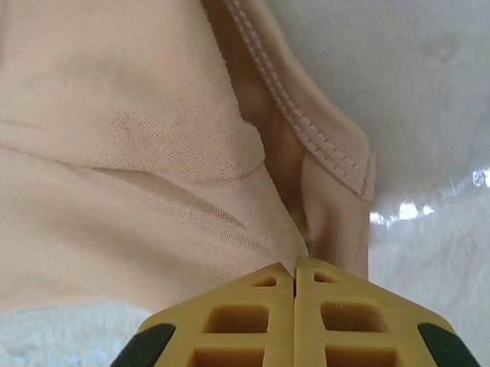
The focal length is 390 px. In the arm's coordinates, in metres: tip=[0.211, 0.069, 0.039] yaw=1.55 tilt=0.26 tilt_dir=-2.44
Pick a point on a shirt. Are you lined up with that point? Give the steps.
Shirt: at (99, 101)
Where the gripper would land: (310, 236)
Offset right in the picture ~ -0.062 m
Offset up in the picture ~ 0.038 m
Picture right, in the arm's axes = (cos(yaw), sin(yaw)) = (cos(1.55), sin(1.55)) = (0.021, 1.000)
Picture up, in the arm's axes = (-sin(yaw), cos(yaw)) = (-1.000, 0.021)
Move = offset right * picture right + offset up * picture up = -0.062 * (0.021, 1.000) + 0.038 * (-1.000, 0.021) = (-0.039, -0.061) m
New position = tip + move = (0.211, 0.069) + (-0.039, -0.061) = (0.172, 0.008) m
Distance to move = sqrt((-0.039)**2 + (-0.061)**2) = 0.072 m
Lined up (within 0.02 m)? 0.072 >= 0.02, so no
